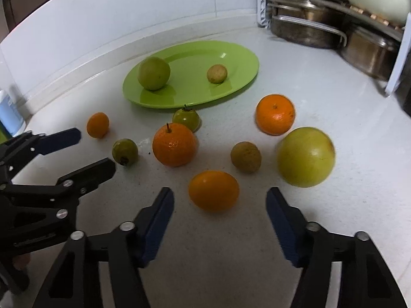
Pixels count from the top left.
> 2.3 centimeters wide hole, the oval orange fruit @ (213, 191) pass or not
No
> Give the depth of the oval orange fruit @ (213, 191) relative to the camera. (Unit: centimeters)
The camera is 12.4 centimeters from the oval orange fruit @ (213, 191).
